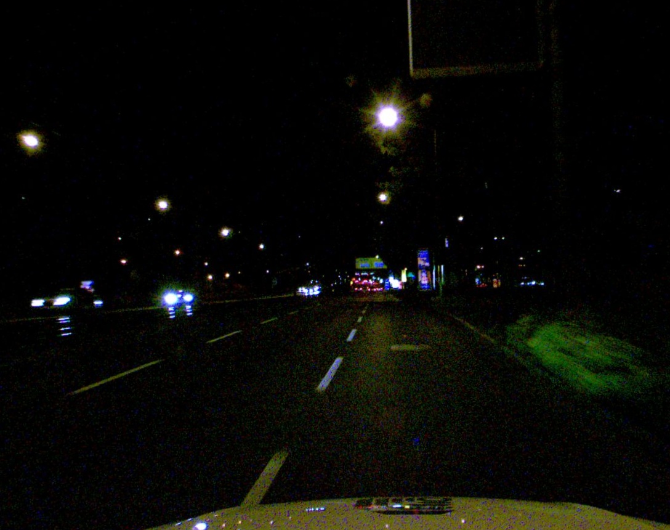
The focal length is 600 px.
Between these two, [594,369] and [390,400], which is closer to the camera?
[594,369]

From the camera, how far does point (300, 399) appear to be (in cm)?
734

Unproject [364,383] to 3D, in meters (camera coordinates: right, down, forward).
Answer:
(0.42, 1.62, 8.32)

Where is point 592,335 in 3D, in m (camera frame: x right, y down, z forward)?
(3.50, 0.95, 7.82)

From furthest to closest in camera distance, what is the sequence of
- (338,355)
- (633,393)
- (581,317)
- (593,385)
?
1. (338,355)
2. (581,317)
3. (593,385)
4. (633,393)

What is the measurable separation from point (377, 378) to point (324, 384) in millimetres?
857

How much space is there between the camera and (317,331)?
1629 centimetres

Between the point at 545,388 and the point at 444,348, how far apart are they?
4282 millimetres

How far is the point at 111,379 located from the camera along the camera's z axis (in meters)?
9.00

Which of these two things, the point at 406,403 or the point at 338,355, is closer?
the point at 406,403

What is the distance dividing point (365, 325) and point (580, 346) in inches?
407

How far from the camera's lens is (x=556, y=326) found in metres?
8.66

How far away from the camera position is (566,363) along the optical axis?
729 cm

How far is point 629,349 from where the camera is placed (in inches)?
266

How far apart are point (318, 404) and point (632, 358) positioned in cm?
381

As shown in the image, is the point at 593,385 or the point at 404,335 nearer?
the point at 593,385

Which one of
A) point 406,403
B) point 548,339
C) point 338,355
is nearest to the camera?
point 406,403

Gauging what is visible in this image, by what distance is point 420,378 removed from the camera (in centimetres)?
844

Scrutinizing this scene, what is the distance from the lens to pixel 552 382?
775 cm

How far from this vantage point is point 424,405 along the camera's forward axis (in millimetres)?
6891

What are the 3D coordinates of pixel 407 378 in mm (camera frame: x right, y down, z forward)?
(1072, 1636, 8676)

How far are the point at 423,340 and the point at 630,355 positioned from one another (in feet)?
22.8

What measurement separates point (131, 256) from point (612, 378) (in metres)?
80.7
